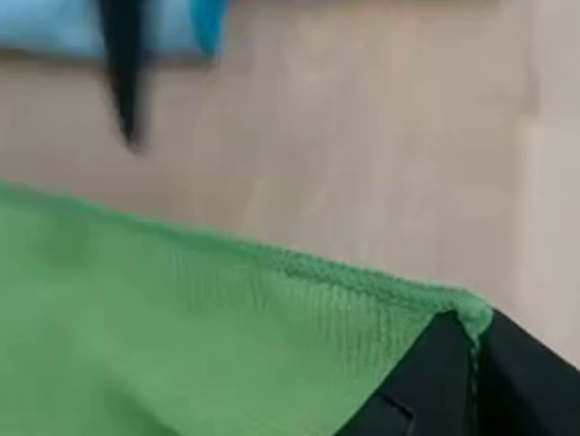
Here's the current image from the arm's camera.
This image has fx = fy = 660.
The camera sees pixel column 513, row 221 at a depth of 0.223m.
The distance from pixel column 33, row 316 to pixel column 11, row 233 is 0.029m.
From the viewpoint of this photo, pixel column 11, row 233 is 0.219m away.
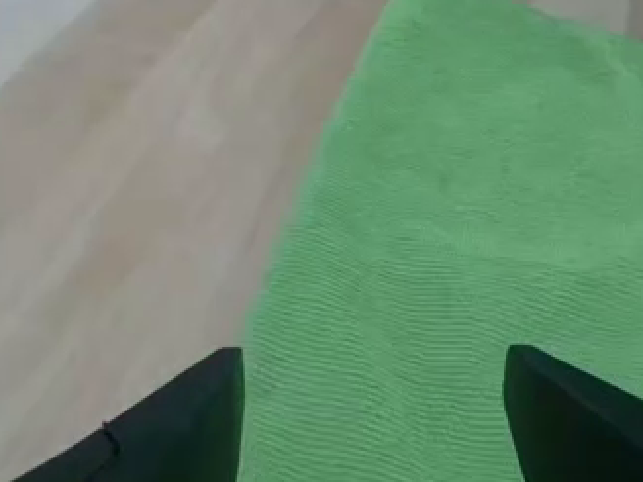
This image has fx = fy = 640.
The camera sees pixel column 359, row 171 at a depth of 0.238m.
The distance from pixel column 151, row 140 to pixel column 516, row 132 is 0.144m.
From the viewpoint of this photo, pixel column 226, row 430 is 0.089m away.
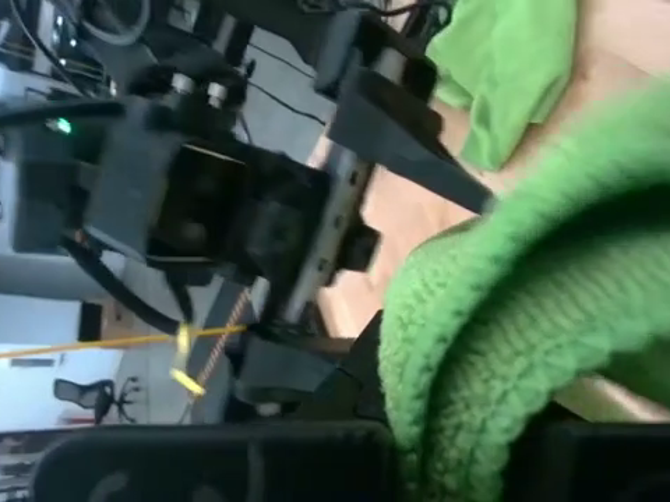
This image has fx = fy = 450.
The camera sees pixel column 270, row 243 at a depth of 0.190m.
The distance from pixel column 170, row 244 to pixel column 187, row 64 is 0.141m.
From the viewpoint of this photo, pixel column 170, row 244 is 0.170m away.
